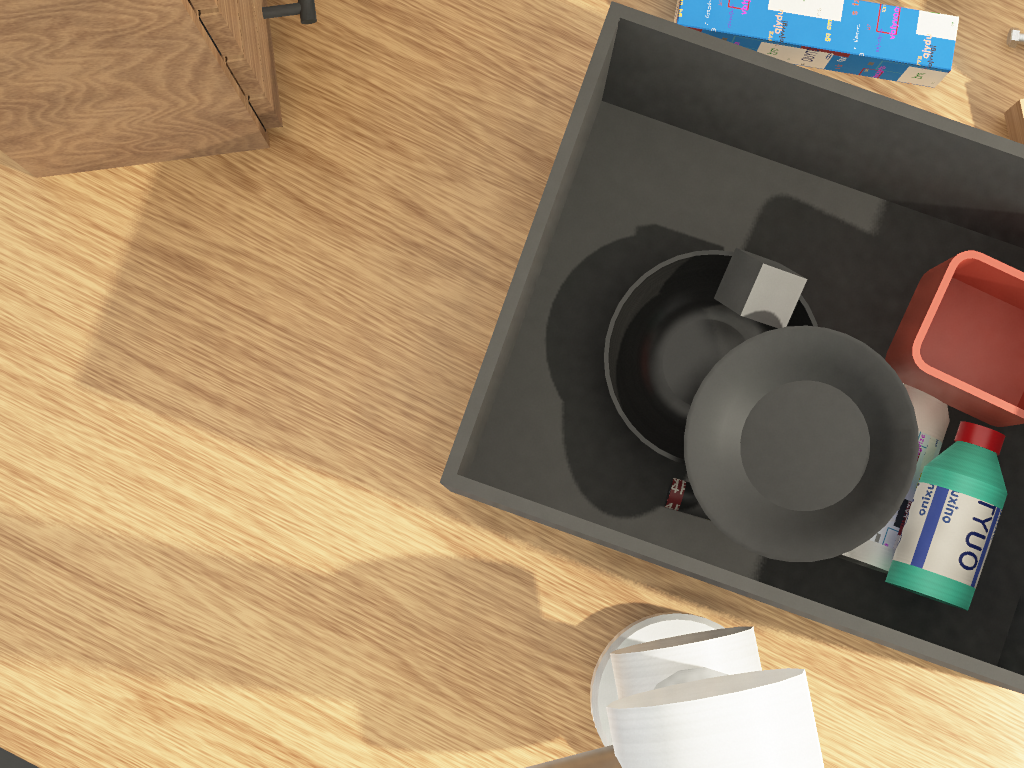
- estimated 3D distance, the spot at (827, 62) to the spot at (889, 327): 0.2 m
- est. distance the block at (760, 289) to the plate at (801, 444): 0.1 m
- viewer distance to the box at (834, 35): 1.3 m
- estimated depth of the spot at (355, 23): 1.4 m
